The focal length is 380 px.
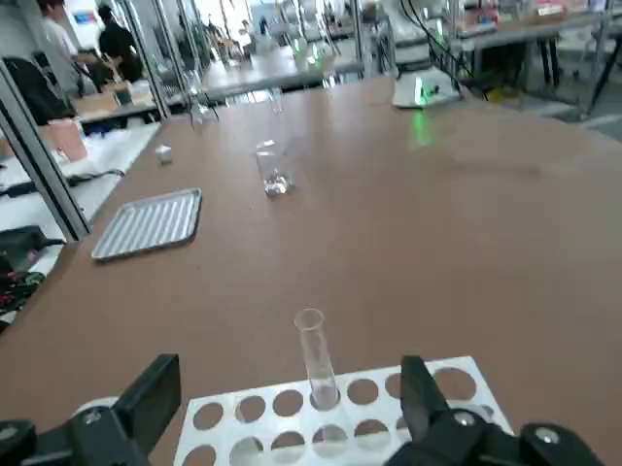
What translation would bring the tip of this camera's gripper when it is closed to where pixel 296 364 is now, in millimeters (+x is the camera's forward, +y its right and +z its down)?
(274, -10, 94)

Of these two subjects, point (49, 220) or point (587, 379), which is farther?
point (49, 220)

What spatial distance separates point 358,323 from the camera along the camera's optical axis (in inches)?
18.37

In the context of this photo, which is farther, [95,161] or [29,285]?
[95,161]

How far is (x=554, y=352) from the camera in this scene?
1.265 ft

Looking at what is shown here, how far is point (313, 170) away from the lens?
933 millimetres

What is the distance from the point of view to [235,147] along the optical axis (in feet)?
4.012

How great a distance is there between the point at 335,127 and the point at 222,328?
2.913ft

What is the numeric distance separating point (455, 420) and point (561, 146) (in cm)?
91.7

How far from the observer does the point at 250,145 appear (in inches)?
47.49

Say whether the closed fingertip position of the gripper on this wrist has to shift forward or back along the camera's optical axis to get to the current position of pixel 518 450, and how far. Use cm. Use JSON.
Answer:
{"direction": "back", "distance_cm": 6.6}

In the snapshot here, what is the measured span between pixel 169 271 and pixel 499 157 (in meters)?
0.714

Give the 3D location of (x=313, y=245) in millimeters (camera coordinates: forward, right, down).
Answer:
(638, 1, 12)

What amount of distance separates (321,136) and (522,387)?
94.2cm

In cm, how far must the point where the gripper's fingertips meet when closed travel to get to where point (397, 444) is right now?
13.4

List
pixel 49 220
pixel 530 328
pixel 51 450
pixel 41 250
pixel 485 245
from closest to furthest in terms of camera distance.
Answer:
pixel 51 450 < pixel 530 328 < pixel 485 245 < pixel 41 250 < pixel 49 220

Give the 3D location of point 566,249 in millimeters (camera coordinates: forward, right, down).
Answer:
(523, 354, 15)

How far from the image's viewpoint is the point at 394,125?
114.0 cm

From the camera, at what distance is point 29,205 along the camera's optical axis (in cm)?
109.4

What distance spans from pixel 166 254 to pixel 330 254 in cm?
31.0

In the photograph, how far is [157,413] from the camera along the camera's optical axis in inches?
4.79

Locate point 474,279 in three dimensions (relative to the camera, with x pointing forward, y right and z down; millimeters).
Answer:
(501, 216, 55)

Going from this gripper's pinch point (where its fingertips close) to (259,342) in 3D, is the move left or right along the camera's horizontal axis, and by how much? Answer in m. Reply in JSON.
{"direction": "left", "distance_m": 0.058}

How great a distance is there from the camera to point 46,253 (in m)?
0.786

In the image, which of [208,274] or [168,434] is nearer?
[168,434]

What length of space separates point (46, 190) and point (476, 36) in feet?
9.331

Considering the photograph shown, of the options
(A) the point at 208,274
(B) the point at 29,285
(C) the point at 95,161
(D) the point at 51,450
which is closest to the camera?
(D) the point at 51,450
